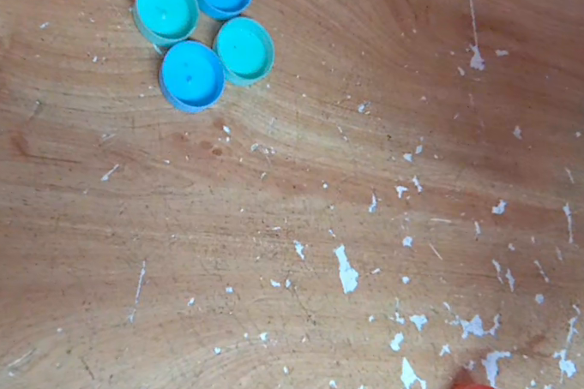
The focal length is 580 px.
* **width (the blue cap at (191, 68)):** 0.028m
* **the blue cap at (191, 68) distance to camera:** 0.237m
